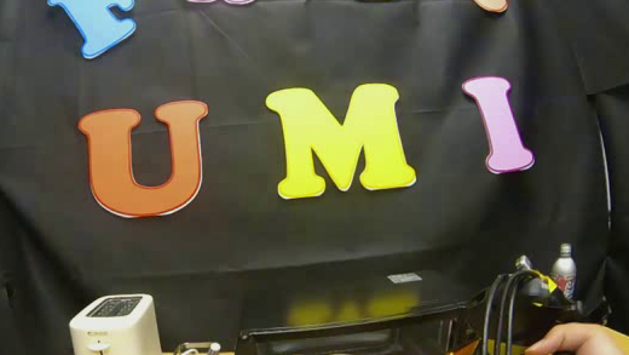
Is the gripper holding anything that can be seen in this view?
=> No, nothing can be seen held in a gripper here.
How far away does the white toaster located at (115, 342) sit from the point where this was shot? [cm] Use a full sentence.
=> The camera depth at the white toaster located at (115, 342) is 47.0 centimeters.
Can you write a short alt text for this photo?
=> Large colourful letters on a black backdrop above a few items, with part of a hand at the lower right.
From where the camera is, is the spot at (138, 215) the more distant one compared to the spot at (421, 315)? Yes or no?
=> Yes
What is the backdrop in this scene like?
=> It is a black sheet hanging behind the objects, with colourful cut-out letters on it.
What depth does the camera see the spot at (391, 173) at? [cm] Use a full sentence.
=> Relative to the camera, the spot at (391, 173) sits at a depth of 88.2 centimeters.
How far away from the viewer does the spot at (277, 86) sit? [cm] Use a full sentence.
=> The camera depth at the spot at (277, 86) is 87.1 centimeters.
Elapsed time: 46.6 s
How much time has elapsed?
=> The elapsed time is 46.6 s.
